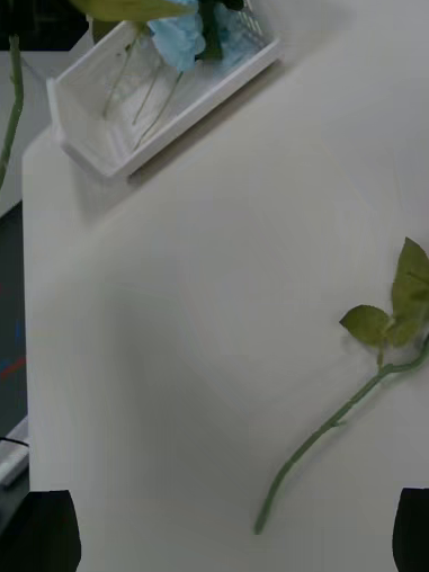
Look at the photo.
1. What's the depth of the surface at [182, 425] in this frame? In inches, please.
I'd say 17.0 in.
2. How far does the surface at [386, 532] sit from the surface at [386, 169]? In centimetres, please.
It comes to 33.6 cm.
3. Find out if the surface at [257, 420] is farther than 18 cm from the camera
Yes
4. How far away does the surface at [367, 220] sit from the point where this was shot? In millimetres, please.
The camera is 438 mm from the surface at [367, 220].
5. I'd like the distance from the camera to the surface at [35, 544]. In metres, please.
Roughly 0.091 m from the viewpoint.
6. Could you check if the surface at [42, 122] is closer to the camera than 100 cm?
No
